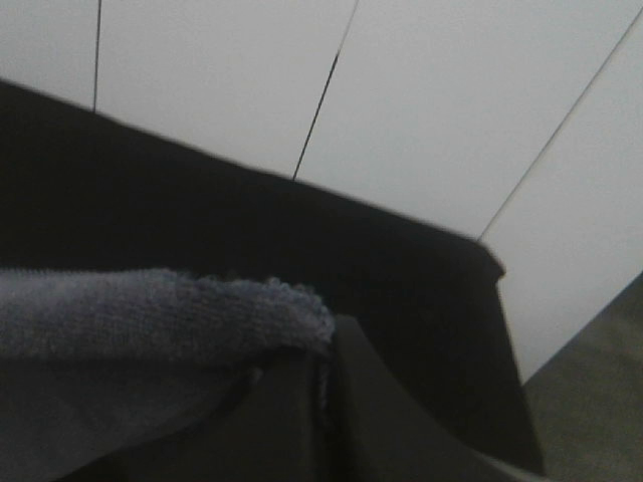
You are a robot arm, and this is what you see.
The real-world distance between point (561, 266) and point (279, 467) is approximately 0.695 m.
The z-distance from the camera to point (279, 467) is 0.062 m.
In this photo, of point (629, 65) and point (579, 298), the one closer to the camera is point (629, 65).
